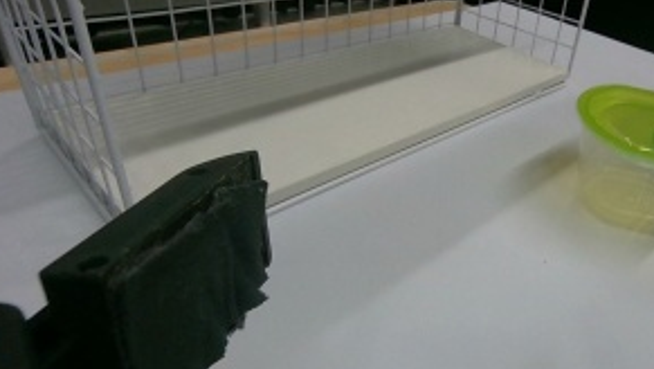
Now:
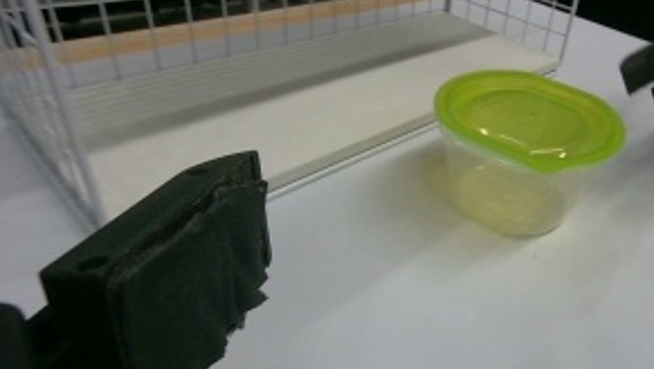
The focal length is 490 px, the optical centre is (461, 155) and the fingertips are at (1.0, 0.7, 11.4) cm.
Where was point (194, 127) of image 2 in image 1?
[216, 136]
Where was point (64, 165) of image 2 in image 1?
[97, 172]
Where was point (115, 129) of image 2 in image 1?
[141, 138]
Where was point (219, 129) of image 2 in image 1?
[238, 138]
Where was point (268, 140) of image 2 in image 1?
[286, 149]
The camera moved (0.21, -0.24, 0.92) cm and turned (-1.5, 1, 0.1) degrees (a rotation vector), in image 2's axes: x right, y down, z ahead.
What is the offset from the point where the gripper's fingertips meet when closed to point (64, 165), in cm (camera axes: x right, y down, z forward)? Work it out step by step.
In image 1: (97, 172)
Lens distortion: small, but the parallax is too slight for a reliable depth
Estimated depth: about 24.6 cm
Right of the camera: about -20.2 cm
Down from the camera: about 0.5 cm
Offset = (right, down, depth) - fingertips = (-20.2, 0.5, 24.6) - (1.0, 0.7, 11.4) = (-21.2, -0.2, 13.2) cm
Between the fingers? no
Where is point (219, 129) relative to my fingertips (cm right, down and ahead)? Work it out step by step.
In image 1: (238, 138)
Lens distortion: small
Corrected for the turn = (238, 138) rotated by (1.5, -1, -0.1) degrees = (227, 125)
Shift in x = 227 - 219 = 8 px, too small to triangulate
Estimated depth: about 29.7 cm
Right of the camera = (x - centre x) * depth / focal length = (219 - 461) * 29.7 / 490 = -14.7 cm
Down from the camera = (y - centre y) * depth / focal length = (129 - 155) * 29.7 / 490 = -1.6 cm
Offset = (right, down, depth) - fingertips = (-14.7, -1.6, 29.7) - (1.0, 0.7, 11.4) = (-15.7, -2.3, 18.3) cm
Between the fingers? no
